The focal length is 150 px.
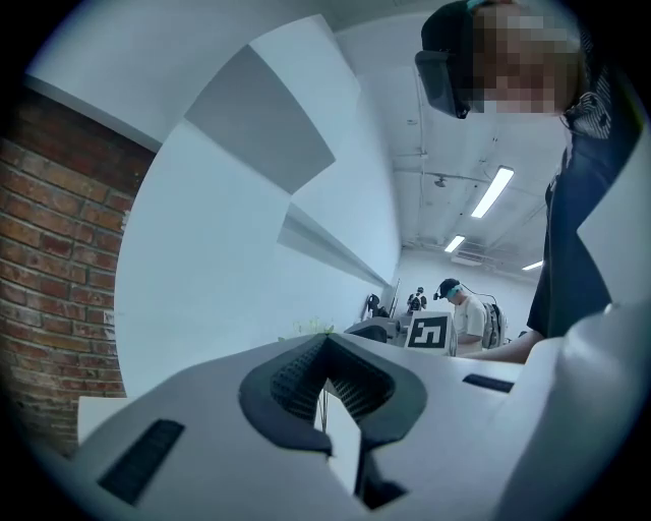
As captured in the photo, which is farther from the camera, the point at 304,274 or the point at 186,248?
the point at 304,274

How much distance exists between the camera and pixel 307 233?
882 millimetres

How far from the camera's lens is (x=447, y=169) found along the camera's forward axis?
170.5cm

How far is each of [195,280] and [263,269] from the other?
0.699ft

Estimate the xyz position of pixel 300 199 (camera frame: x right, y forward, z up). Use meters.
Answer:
(-0.097, 0.586, 0.243)

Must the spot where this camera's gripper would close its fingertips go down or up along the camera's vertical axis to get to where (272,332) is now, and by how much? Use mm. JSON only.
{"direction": "down", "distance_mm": 350}

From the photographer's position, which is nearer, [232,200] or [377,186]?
[232,200]

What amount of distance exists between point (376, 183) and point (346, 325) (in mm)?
1696

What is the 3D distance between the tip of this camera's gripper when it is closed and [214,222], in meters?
0.389

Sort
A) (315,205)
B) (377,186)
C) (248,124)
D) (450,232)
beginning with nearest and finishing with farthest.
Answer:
(248,124) → (315,205) → (377,186) → (450,232)

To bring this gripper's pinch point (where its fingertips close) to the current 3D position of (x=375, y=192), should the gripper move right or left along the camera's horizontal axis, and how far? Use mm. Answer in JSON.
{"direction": "right", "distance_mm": 501}

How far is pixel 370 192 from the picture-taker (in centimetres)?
130.6

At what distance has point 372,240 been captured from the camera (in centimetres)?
160.9

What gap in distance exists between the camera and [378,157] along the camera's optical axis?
1.358 metres

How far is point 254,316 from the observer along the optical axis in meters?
0.490

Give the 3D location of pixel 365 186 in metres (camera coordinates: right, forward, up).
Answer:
(0.335, 1.173, 0.609)

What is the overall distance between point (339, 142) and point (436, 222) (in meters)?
3.730

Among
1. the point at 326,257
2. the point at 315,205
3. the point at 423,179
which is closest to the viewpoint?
the point at 315,205

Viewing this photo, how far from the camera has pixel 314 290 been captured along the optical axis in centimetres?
109.9

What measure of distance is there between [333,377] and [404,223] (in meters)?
4.104

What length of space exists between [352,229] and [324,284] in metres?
0.475

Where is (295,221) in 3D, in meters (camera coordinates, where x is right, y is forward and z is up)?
(-0.149, 0.759, 0.200)

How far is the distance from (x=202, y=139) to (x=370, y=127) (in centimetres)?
138.9

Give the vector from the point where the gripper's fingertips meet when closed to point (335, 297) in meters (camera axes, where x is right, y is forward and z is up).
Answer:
(0.088, 1.303, -0.293)

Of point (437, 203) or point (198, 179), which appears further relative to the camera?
point (437, 203)

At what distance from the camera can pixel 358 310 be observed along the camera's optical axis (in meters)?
2.231

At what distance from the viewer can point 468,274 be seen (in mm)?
3775
